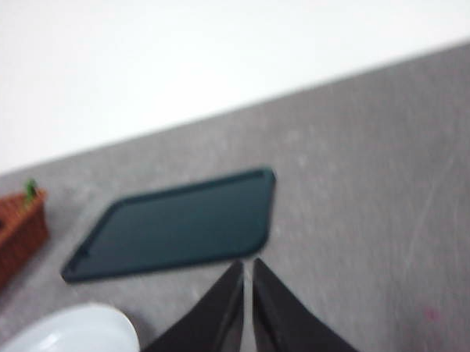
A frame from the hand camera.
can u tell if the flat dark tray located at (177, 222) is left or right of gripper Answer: left
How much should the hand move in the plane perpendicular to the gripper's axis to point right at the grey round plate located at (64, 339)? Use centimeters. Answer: 17.8 cm to the left / 19.3 cm down
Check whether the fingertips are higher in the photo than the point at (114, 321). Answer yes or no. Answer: yes
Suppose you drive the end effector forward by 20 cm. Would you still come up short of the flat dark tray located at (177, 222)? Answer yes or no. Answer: yes
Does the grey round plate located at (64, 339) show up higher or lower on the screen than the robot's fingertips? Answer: lower
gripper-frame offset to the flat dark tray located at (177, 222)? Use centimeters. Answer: 8.9 cm to the left / 13.6 cm down / 30.2 cm forward
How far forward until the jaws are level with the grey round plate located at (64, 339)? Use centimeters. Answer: around 16.4 cm
